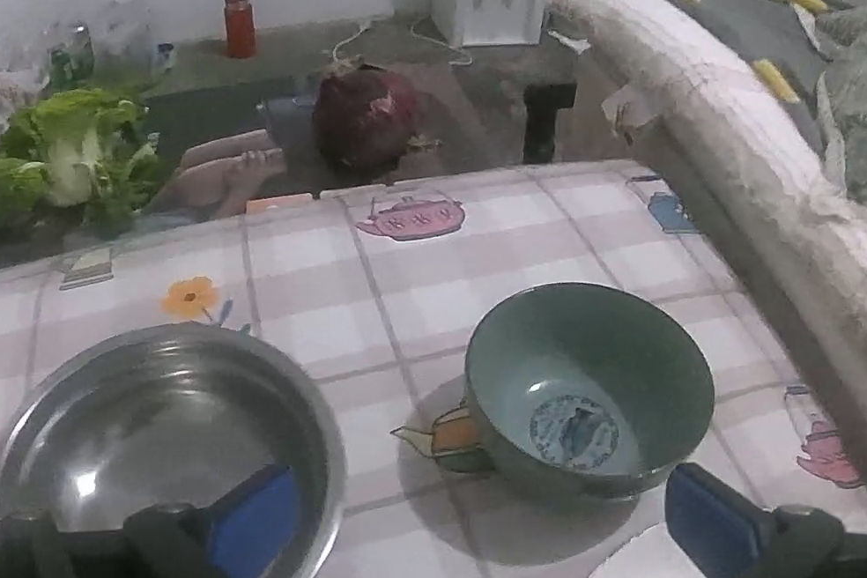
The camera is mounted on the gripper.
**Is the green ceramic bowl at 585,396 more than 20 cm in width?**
No.

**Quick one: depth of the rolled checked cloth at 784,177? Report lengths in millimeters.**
The camera is separated from the rolled checked cloth at 784,177 by 430 mm.

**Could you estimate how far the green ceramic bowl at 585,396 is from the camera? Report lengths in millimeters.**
The distance between the lens and the green ceramic bowl at 585,396 is 347 mm.

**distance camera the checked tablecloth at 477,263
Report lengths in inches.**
Measured from the camera, the checked tablecloth at 477,263 is 16.7 in away.

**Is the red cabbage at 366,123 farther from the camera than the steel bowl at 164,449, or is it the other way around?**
In this photo, of the red cabbage at 366,123 and the steel bowl at 164,449, the more distant one is the red cabbage.

